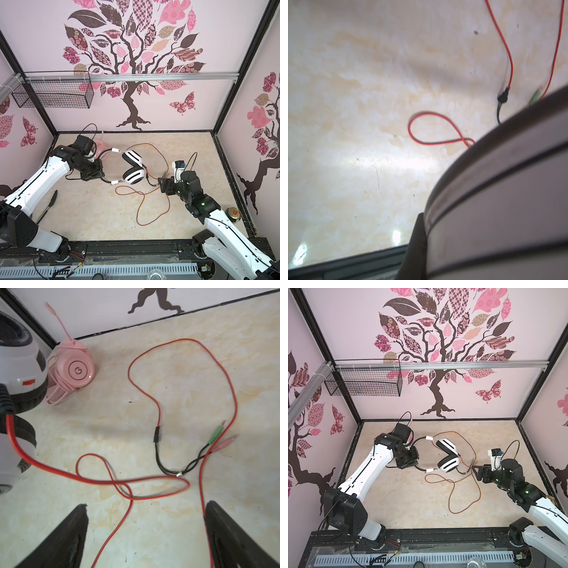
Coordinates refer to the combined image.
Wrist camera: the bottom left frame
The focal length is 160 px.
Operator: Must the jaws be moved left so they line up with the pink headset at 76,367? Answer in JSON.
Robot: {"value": true}
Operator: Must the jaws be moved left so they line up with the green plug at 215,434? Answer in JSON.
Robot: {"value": false}
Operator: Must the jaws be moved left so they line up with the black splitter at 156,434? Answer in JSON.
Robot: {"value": false}
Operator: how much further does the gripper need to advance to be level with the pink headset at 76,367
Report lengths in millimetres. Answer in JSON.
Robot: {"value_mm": 399}
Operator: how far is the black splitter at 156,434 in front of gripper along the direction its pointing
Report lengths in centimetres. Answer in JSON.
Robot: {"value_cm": 19.5}
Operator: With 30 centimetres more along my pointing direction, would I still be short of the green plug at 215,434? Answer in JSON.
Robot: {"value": false}
